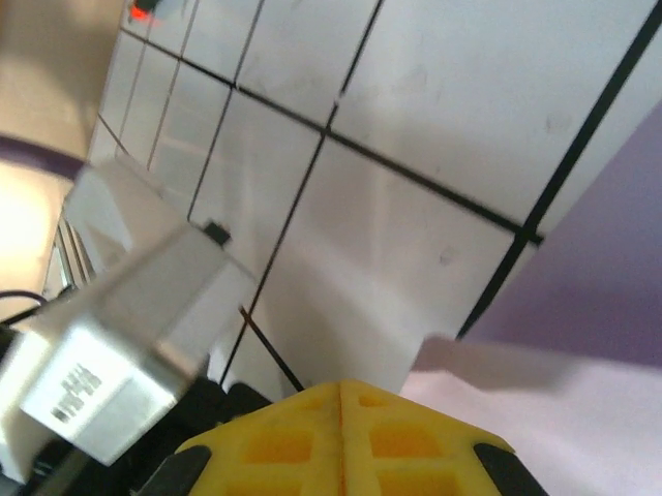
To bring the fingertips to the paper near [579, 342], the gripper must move 6.0 centimetres right, 0.7 centimetres up and 1.3 centimetres forward.
